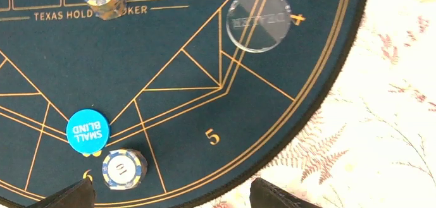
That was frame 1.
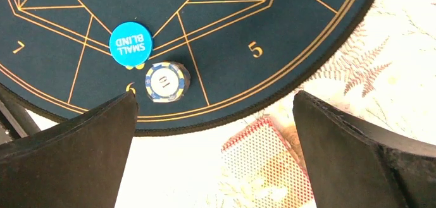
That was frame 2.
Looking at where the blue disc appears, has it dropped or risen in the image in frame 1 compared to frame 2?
dropped
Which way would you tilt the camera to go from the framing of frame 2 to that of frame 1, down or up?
up
